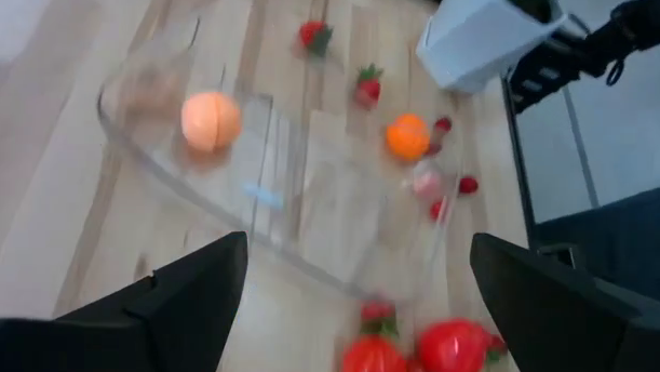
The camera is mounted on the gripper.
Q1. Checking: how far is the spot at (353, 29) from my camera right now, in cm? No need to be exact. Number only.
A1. 47

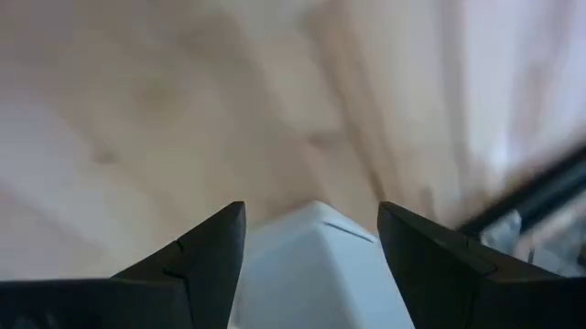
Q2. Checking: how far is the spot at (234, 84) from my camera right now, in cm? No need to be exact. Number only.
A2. 16

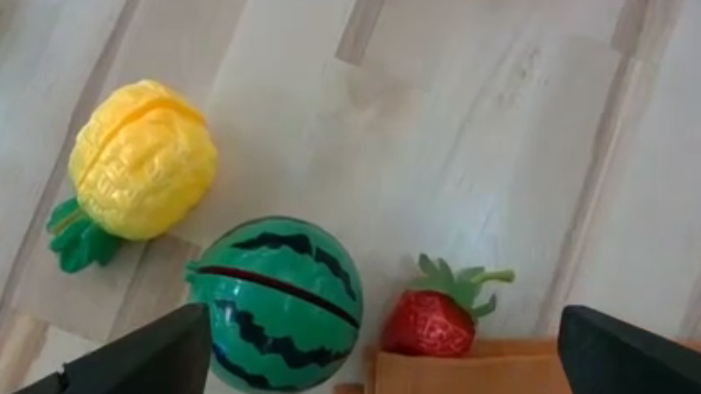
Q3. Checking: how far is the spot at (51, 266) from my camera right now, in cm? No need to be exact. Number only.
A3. 23

